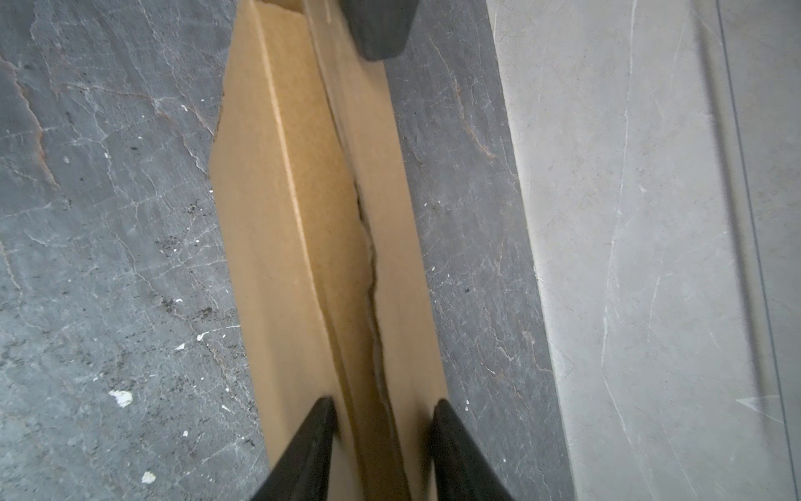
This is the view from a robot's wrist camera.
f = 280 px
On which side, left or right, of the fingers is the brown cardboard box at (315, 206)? Looks like left.
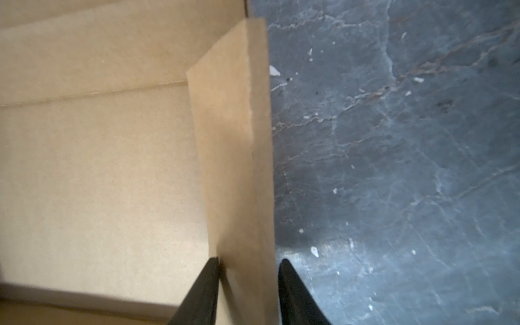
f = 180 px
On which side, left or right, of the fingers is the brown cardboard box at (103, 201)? Looks like left.
